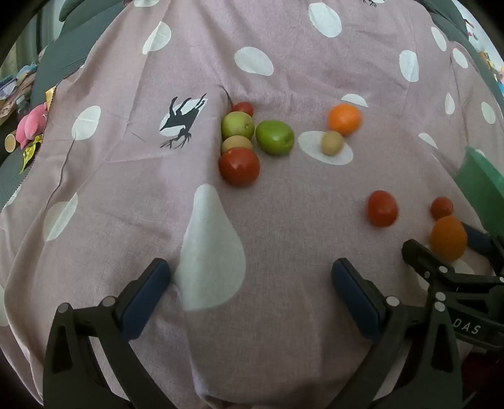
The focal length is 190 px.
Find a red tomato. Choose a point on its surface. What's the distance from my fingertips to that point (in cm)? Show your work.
Where the fingertips would meet: pixel (252, 256), depth ≈ 13.1 cm
Red tomato: pixel (238, 164), depth ≈ 13.5 cm
Ahead = object depth - fingertip depth = 13.5 - 13.1 = 0.4 cm
Right of the fingertips ≈ -0.9 cm
Down from the fingertips ≈ -6.5 cm
Distance = √(ahead² + right² + down²) = √(0.4² + (-0.9)² + (-6.5)²) = 6.6 cm
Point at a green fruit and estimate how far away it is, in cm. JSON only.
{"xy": [273, 135], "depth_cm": 17.7}
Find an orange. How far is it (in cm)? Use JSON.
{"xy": [343, 118], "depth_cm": 19.8}
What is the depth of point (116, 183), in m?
0.153
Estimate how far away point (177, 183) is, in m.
0.142
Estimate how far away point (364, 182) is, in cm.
16.8
